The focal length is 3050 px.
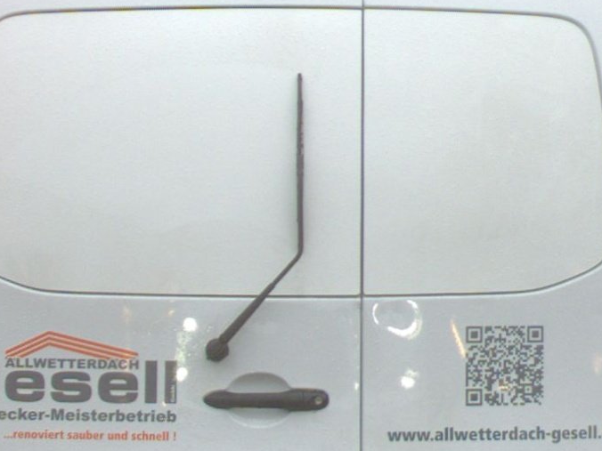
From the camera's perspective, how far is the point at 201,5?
584 cm

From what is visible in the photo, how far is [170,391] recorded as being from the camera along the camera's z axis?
5.79 meters

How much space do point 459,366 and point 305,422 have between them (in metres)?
0.31

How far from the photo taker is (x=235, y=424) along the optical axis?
5774 mm

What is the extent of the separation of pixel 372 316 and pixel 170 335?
1.26 feet

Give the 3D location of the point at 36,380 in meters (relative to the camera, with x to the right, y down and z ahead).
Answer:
(-0.50, 0.29, 5.82)

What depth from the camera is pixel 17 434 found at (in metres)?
5.83

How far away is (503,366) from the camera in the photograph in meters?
5.79

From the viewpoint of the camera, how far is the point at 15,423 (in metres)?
5.84

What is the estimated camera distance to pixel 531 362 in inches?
228

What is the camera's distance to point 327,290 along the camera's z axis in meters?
5.79

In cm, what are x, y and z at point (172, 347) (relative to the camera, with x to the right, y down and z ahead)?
(-24, 23, 580)

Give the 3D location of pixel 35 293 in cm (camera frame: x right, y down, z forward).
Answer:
(-50, 13, 583)

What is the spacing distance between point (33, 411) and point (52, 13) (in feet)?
2.49

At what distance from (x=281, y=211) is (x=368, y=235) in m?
0.17

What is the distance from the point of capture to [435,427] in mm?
5761

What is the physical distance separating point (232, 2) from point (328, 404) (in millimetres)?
785

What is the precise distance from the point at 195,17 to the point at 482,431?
96 cm
